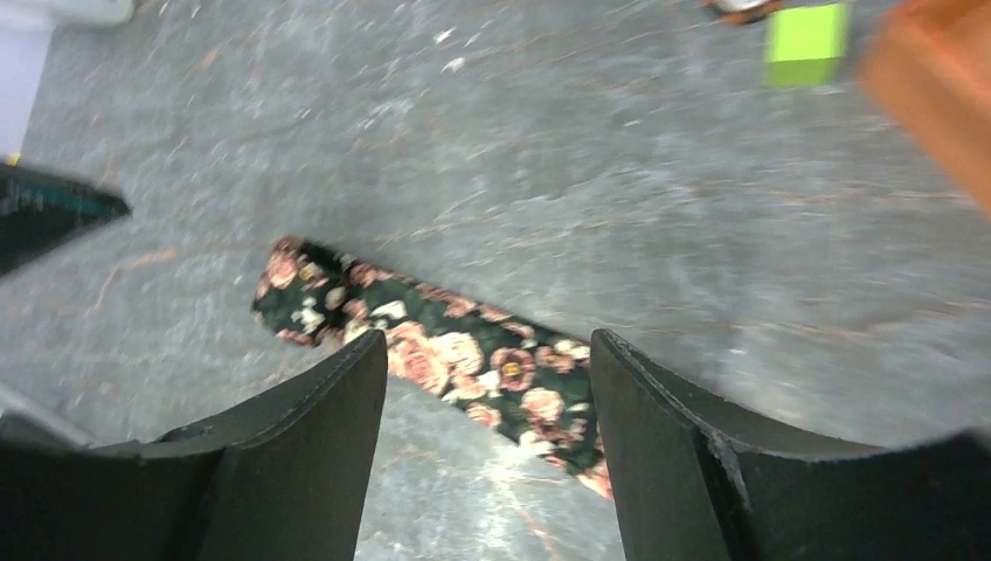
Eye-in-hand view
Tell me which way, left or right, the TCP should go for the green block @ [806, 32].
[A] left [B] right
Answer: B
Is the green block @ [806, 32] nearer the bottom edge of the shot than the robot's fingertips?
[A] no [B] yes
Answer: A
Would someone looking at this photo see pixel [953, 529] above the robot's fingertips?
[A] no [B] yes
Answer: A
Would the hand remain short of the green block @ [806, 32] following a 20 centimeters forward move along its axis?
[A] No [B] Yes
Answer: A
